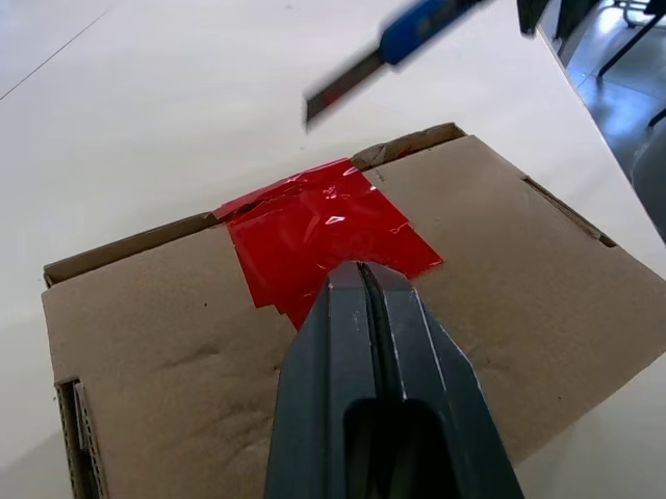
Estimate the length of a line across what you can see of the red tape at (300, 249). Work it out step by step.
Physical size ≈ 5.1 cm
Edge pixels: (245, 274), (395, 207)
Size in pixels = sqrt((395 - 245)^2 + (274 - 207)^2) = 164 px
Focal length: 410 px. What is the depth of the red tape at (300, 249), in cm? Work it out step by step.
Depth = focal length * physical size / size in pixels = 410 * 5.1 / 164 = 12.8 cm
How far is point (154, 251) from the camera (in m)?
0.117
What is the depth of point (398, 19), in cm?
13.5
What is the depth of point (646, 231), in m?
0.200
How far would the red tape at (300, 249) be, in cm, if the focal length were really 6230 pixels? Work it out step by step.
Depth = focal length * physical size / size in pixels = 6230 * 5.1 / 164 = 193.7 cm
